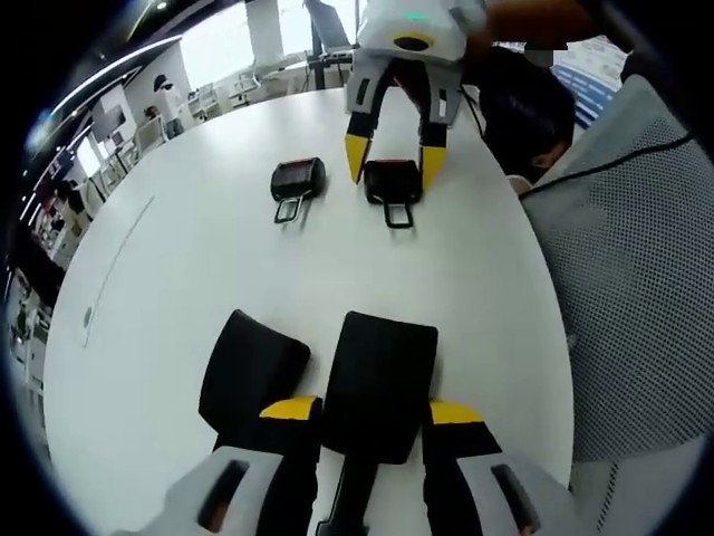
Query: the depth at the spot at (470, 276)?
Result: 7in
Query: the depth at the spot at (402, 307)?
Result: 6in
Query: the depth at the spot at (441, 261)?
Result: 7in
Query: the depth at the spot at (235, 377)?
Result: 4in
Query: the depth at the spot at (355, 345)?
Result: 4in
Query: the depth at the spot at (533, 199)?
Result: 8in
